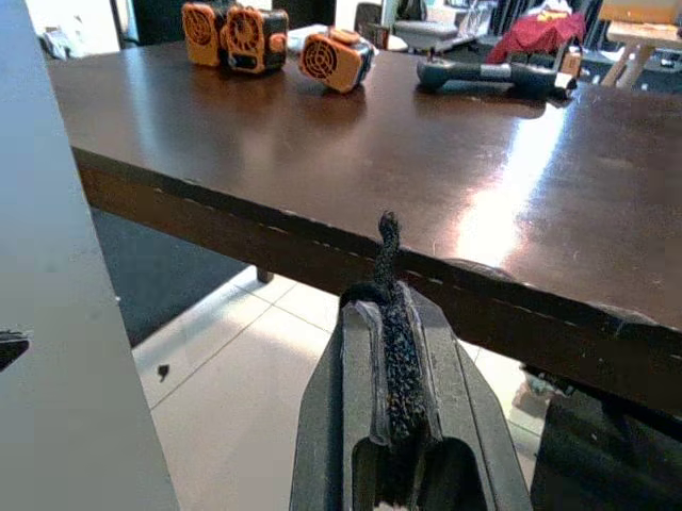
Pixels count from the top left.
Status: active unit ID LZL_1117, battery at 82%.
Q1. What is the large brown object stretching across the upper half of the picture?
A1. It is a table with a shiny dark brown top.

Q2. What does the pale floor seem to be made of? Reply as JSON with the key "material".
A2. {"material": "tile"}

Q3. Camera-wise, the point at (314, 61) or the point at (88, 339), which is closer?
A3. The point at (88, 339)

Q4. How far away from the viewer does the thin black strip @ (388, 240) sit?
A4. 124 mm

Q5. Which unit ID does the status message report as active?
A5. LZL_1117

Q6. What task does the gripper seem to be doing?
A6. Holding a black cord-like strip

